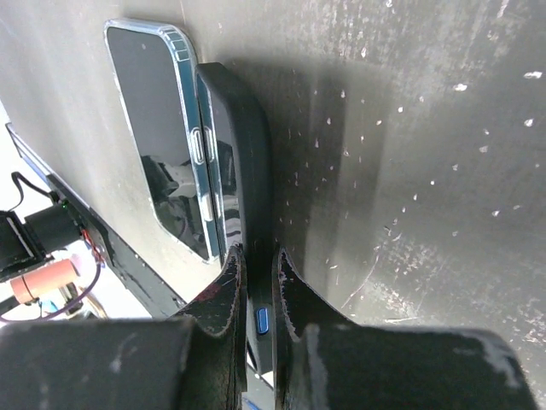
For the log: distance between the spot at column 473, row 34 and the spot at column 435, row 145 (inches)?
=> 1.2in
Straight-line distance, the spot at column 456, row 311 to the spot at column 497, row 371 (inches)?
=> 4.1in
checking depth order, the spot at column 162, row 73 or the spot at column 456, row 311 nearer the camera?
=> The spot at column 456, row 311
